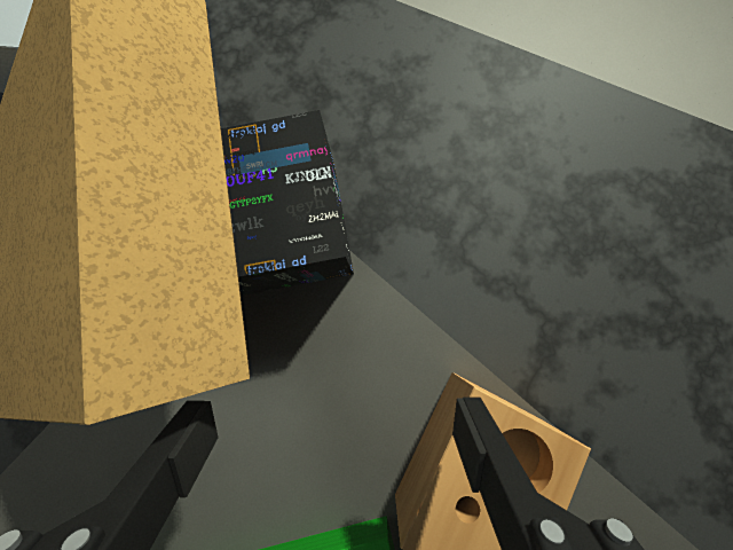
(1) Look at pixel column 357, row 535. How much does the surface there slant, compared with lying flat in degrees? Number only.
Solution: 90
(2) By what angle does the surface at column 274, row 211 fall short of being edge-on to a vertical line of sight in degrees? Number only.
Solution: 90
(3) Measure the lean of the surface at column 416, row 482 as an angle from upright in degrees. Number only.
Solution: 0
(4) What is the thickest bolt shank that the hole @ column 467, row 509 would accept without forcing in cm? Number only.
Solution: 1.0
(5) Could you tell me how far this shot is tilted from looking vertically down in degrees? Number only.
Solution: 9
